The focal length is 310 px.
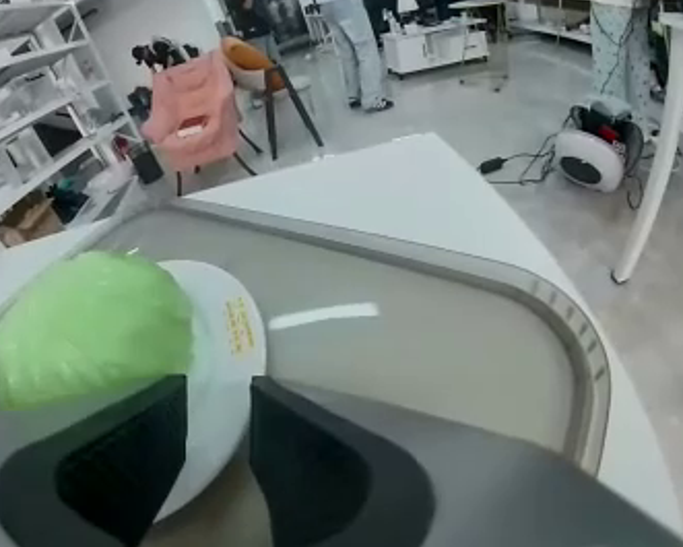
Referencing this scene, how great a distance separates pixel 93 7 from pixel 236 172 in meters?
5.123

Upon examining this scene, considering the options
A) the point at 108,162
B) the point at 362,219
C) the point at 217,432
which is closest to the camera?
the point at 217,432

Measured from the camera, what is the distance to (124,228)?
0.251m

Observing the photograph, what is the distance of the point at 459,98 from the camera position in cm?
229.1

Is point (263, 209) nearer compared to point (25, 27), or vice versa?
point (263, 209)

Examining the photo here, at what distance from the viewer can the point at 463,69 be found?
280.8 centimetres

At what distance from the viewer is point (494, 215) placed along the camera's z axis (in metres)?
0.191

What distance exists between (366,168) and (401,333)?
0.512 ft

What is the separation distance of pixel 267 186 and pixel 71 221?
7.456 ft

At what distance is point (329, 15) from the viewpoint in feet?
6.322

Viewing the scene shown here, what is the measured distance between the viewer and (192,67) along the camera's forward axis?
176.2cm

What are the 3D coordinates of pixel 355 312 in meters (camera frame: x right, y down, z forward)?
(0.007, 0.019, 0.157)

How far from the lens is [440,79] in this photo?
8.754ft

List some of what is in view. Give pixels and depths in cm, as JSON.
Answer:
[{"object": "cabbage", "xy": [91, 320], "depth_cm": 8.9}]

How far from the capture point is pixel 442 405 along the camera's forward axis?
0.399ft

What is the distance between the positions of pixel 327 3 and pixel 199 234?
8.161 ft

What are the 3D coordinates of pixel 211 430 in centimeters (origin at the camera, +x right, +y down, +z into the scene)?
(-4.9, 6.8, 11.9)

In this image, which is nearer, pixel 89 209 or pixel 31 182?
pixel 31 182
